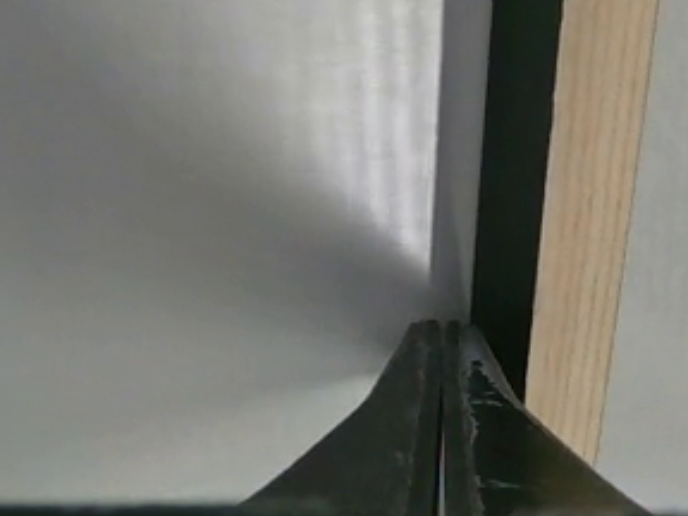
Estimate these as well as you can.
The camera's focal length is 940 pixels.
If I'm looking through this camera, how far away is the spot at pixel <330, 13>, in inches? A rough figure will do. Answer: 5 inches or so.
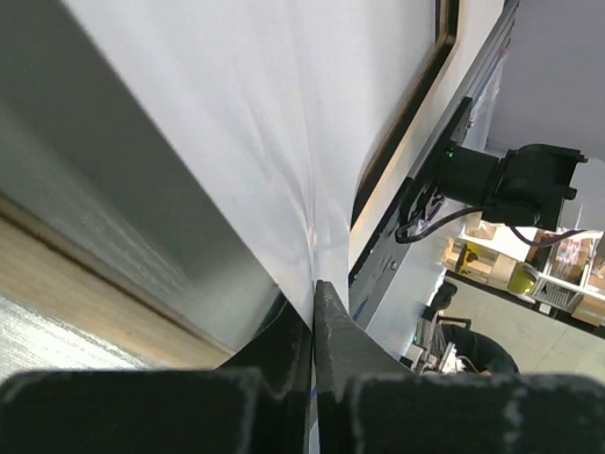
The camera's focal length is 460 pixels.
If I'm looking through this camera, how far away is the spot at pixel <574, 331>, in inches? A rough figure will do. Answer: 151 inches or so.
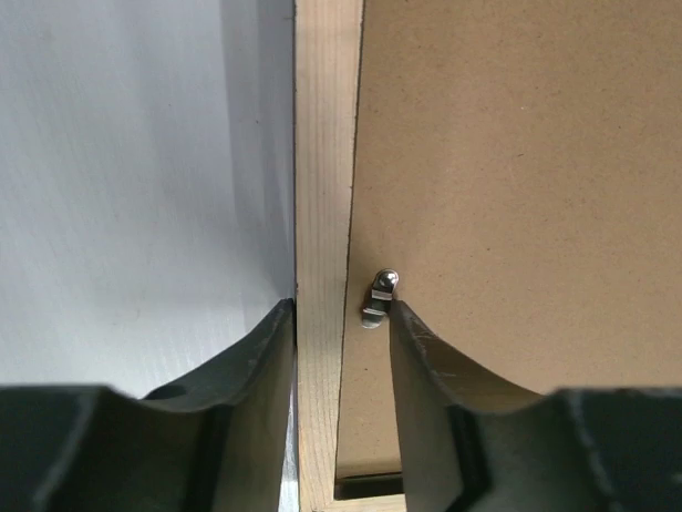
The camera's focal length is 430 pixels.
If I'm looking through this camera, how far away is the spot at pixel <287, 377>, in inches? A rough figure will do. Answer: 5 inches or so.
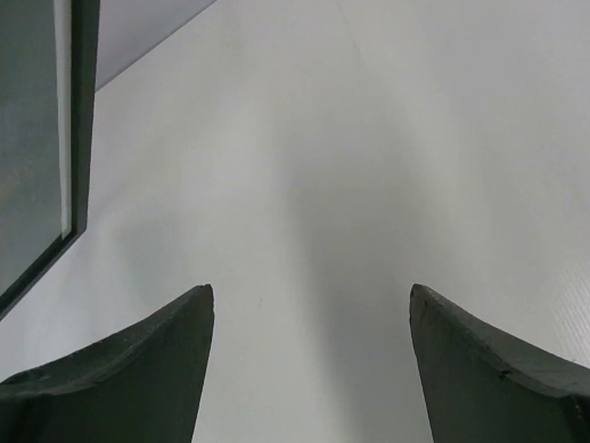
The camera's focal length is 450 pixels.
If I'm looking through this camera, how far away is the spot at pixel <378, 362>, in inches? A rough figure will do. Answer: 16 inches or so.
